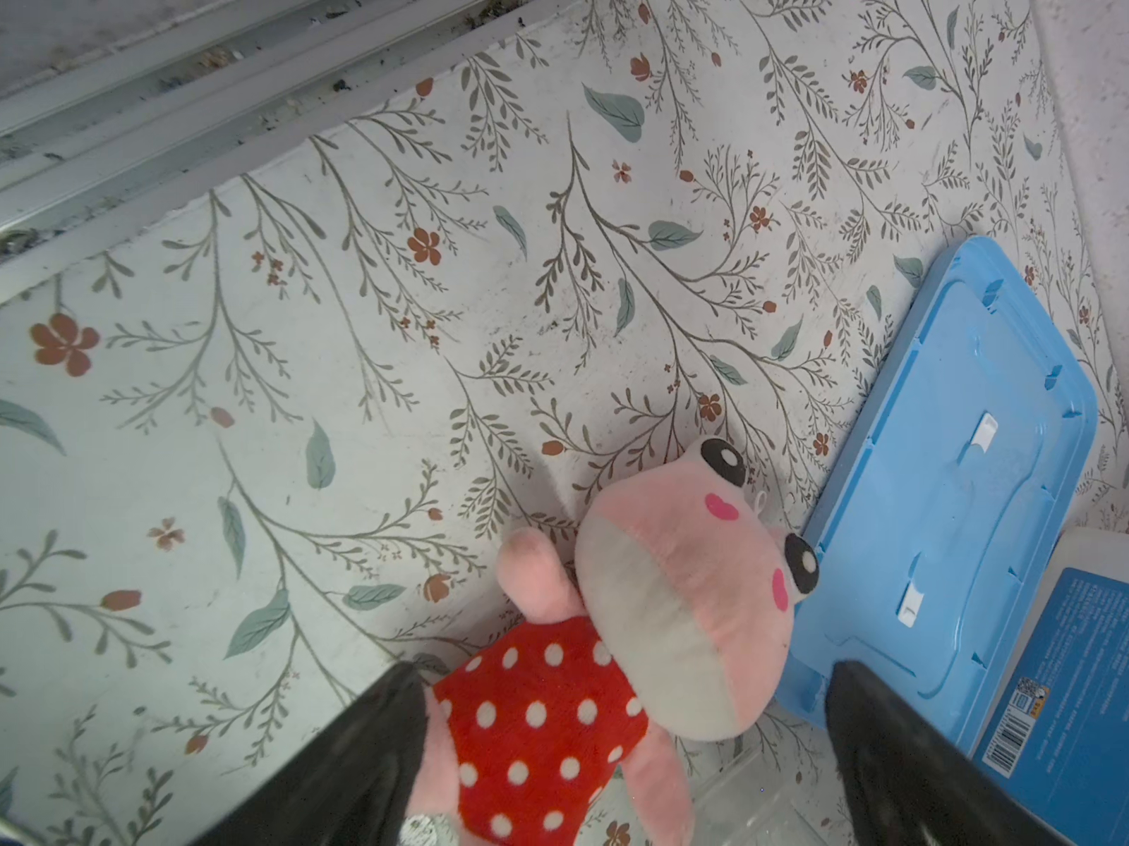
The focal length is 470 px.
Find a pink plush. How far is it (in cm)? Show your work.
Position in the image: (641, 659)
Opposite edges: (516, 603), (755, 719)
Span in pixels = sqrt((755 - 516)^2 + (719 - 603)^2) = 266 px
Actual span: about 11.0 cm
Depth = focal length * actual span / span in pixels = 470 * 11.0 / 266 = 19.4 cm
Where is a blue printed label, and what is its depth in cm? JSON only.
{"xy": [1103, 706], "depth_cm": 34.2}
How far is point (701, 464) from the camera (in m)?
0.233
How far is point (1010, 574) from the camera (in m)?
0.400
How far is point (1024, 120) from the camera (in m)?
0.366
